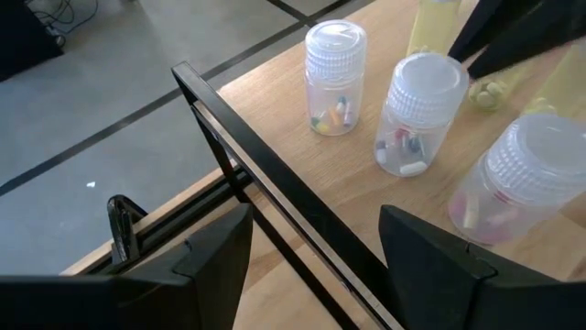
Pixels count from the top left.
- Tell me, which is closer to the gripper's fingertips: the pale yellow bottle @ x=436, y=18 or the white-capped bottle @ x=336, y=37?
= white-capped bottle
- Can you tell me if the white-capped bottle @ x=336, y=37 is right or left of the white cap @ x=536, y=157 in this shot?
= left
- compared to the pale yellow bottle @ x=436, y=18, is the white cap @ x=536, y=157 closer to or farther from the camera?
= closer
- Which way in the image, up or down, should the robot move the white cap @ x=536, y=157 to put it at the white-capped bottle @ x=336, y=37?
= up
